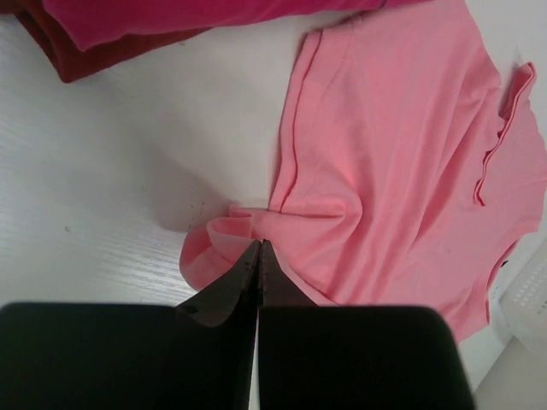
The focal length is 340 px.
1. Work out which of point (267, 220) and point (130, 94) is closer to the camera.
point (130, 94)
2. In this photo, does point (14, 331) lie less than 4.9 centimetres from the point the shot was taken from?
yes
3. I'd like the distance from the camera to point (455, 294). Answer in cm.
48.8 centimetres
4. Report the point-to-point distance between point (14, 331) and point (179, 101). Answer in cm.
16.6 centimetres
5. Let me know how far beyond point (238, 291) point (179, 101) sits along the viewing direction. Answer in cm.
9.2 centimetres
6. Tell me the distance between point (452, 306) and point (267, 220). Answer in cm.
39.7 centimetres
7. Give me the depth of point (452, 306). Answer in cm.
49.8 centimetres
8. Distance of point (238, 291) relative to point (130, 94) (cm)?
12.7 centimetres
